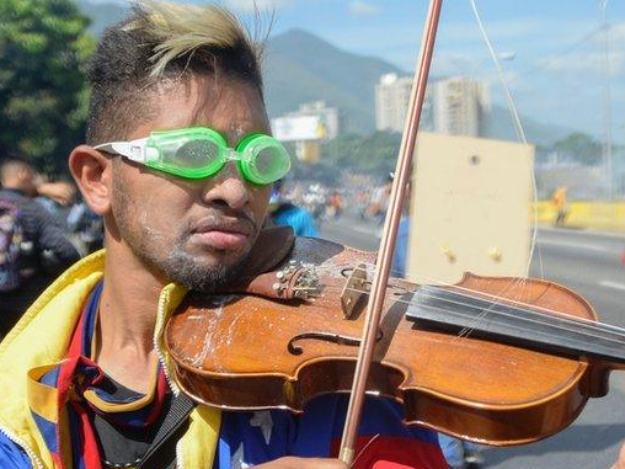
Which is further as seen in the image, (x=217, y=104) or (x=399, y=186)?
(x=217, y=104)

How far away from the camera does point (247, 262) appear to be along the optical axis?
1833 millimetres

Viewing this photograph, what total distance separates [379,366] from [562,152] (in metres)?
1.60

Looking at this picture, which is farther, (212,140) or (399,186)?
(212,140)

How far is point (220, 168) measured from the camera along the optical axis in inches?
65.4

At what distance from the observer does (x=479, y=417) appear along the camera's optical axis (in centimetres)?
151

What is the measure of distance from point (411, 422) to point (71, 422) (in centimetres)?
52

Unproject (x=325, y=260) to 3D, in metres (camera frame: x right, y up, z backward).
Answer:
(0.02, -0.05, -1.98)

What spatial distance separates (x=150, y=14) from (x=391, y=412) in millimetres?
756

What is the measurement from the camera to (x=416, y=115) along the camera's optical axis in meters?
1.38

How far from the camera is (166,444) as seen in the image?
162cm

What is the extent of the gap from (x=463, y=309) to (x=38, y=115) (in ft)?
147

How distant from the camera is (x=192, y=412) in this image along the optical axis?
1645mm

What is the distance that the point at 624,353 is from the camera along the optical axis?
57.2 inches

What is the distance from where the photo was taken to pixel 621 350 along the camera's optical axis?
1.47 meters

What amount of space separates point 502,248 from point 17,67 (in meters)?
45.2

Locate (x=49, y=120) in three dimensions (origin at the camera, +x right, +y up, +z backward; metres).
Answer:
(-11.29, 4.91, -46.16)

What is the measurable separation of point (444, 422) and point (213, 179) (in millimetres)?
519

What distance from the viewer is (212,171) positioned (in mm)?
1657

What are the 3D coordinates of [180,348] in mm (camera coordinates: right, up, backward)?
(-209, -182, -1678)
